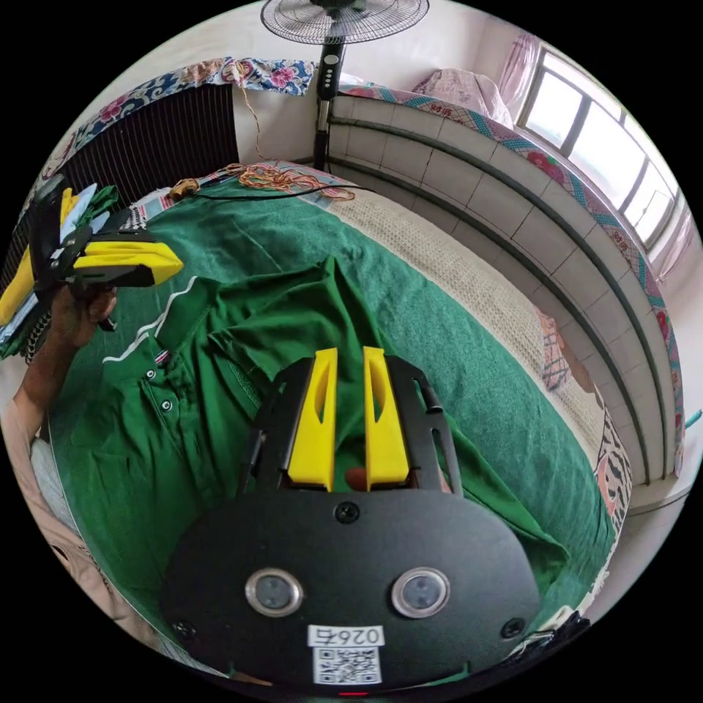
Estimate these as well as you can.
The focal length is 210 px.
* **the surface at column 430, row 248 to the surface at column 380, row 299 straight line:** 11.0 in
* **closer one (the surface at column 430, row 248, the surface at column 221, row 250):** The surface at column 221, row 250
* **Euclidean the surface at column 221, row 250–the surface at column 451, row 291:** 21.4 in
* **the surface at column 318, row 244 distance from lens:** 14.6 in
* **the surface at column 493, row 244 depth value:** 34.8 in
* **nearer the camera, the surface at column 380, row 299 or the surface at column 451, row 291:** The surface at column 380, row 299
